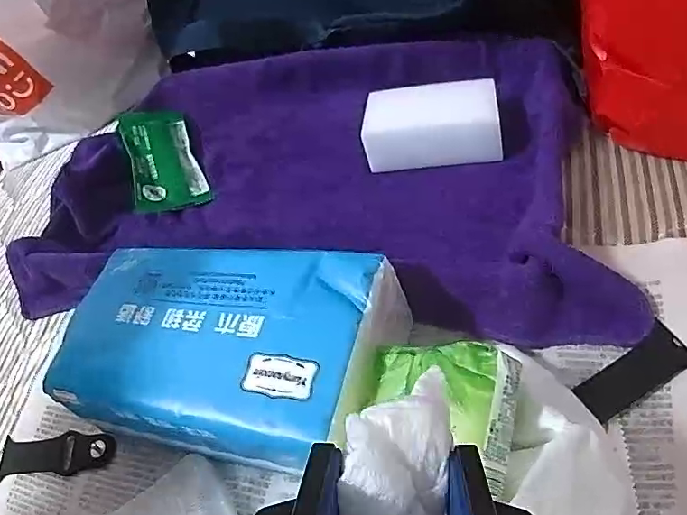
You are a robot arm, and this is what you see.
Of the white sponge and the green sachet, the more distant from the viewpoint is the green sachet.
The camera sees the blue tissue pack at a depth of 8.1 inches.
The distance from the camera to the crumpled white tissue comes out to 4.7 inches.
In this image, the depth of the purple towel is roughly 13.3 inches.
